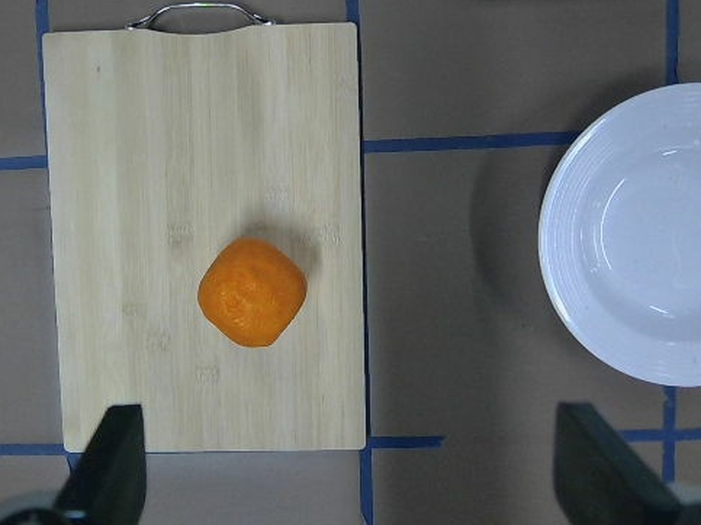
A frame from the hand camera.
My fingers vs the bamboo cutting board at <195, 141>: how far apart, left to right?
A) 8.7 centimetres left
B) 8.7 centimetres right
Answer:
A
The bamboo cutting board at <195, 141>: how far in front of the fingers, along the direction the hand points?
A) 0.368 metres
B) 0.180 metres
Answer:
A
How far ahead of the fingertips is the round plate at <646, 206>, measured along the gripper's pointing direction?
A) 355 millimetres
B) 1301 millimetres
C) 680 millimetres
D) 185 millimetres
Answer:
A
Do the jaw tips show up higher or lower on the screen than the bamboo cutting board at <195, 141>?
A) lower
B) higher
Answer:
A
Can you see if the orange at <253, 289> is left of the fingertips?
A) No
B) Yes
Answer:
B
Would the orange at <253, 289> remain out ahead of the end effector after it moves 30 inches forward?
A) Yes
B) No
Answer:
B
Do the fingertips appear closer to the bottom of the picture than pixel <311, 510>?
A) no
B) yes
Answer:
A
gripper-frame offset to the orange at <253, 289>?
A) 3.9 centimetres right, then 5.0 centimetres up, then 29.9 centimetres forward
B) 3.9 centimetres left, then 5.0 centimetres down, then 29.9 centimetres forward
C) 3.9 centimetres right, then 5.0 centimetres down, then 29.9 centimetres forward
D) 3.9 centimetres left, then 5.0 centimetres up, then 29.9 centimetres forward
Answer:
B
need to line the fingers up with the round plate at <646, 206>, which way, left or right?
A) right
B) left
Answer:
A
